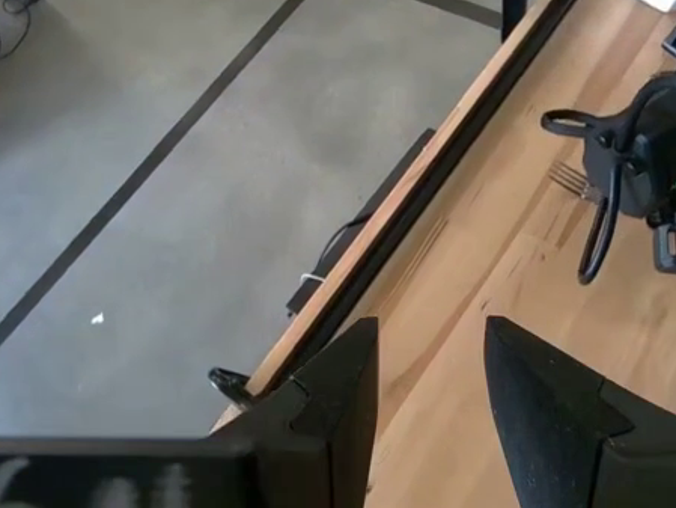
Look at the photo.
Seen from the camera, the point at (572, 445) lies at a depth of 6.3 centimeters.
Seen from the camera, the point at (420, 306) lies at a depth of 47.9 centimeters.
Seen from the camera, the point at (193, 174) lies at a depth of 182.6 centimeters.
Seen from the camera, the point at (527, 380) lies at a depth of 7.8 centimeters.
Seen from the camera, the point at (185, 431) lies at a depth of 146.6 centimeters.
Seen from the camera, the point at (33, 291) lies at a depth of 183.7 centimeters.
